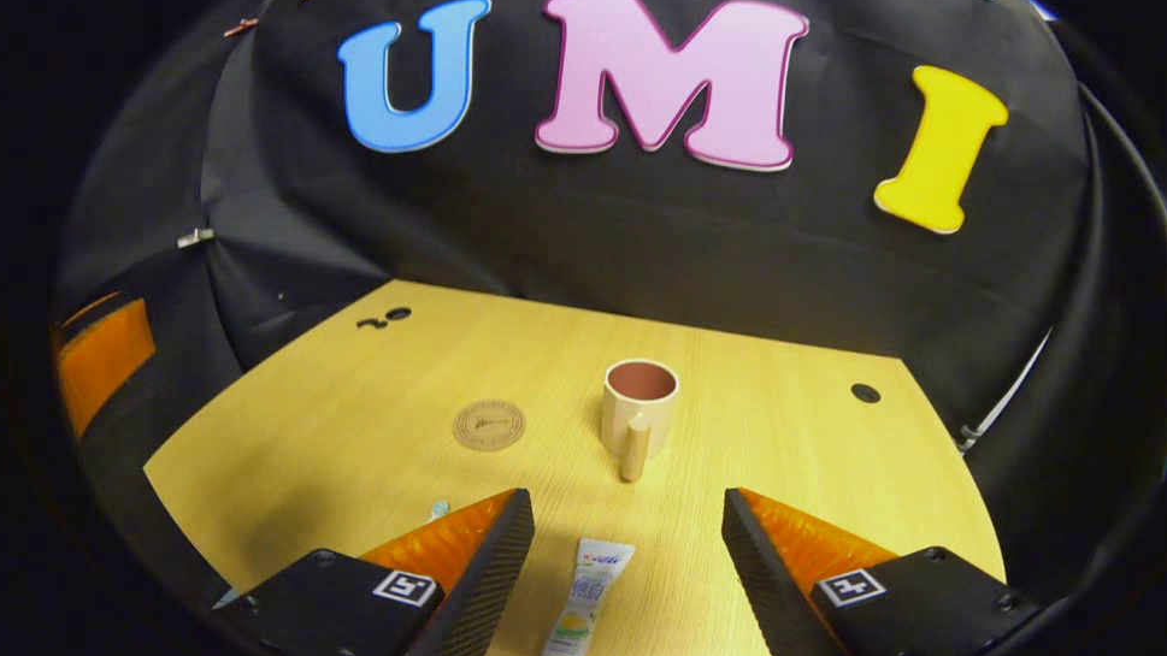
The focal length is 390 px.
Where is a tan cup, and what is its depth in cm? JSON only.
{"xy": [638, 379], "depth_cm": 42.9}
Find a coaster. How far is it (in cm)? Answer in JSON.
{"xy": [488, 424], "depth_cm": 43.0}
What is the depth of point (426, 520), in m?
0.290
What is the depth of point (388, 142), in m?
0.502
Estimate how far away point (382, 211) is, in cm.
62.1
